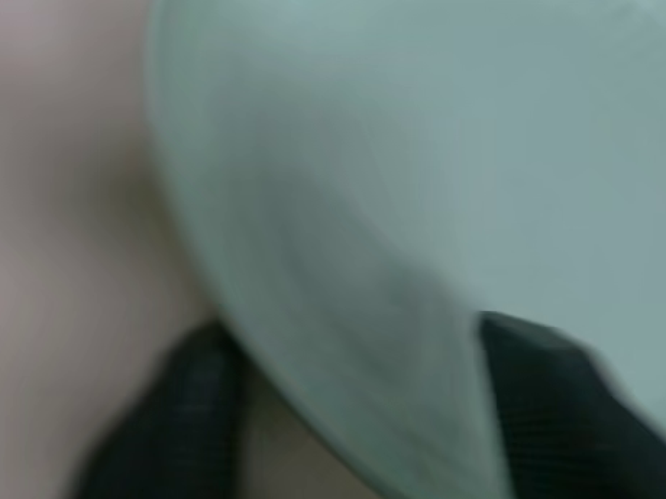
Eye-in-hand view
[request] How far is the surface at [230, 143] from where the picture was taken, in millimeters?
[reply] Looks like 118 millimeters.
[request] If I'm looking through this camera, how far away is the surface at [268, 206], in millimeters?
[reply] Roughly 115 millimeters.
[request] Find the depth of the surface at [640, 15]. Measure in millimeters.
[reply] Roughly 183 millimeters from the viewpoint.
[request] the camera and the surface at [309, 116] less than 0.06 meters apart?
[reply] Nope.
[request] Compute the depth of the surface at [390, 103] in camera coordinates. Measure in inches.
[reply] Estimated at 5.4 inches.
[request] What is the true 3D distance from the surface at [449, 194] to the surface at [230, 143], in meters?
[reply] Roughly 0.049 meters.
